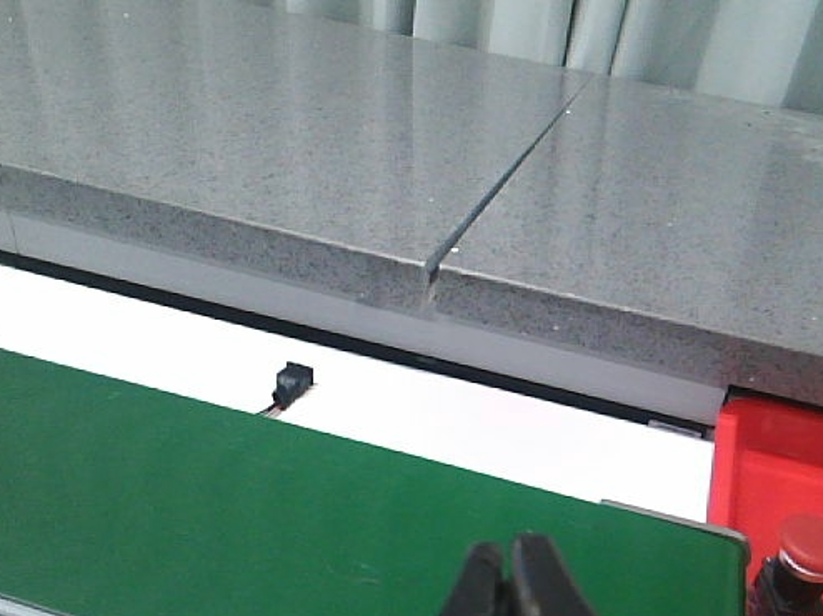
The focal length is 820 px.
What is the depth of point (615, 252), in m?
0.631
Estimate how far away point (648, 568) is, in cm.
39.5
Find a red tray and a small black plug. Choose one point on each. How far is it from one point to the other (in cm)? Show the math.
Red tray: pixel (787, 458), depth ≈ 58.9 cm
Small black plug: pixel (295, 378), depth ≈ 59.4 cm
Gap across the image ≈ 35.8 cm
Depth gap = 59.4 − 58.9 = 0.5 cm
Distance = √(gap across the image² + depth gap²) = √(35.8² + 0.5²) = 35.8 cm
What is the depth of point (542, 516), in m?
0.416
